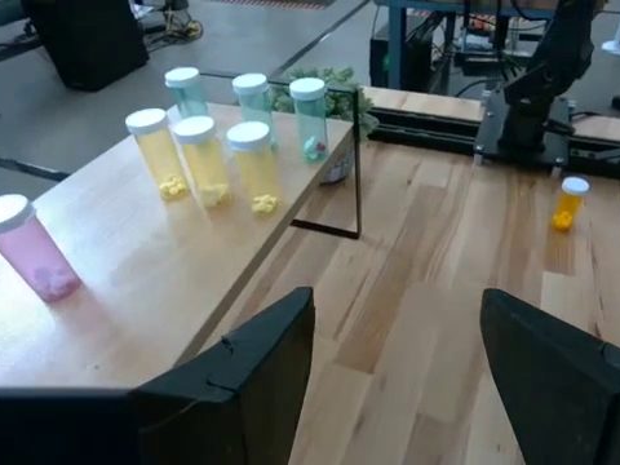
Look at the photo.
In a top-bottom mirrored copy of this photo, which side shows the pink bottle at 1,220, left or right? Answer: left
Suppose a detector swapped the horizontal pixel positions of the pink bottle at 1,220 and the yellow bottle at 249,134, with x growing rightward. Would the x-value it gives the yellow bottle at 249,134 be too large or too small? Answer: too small
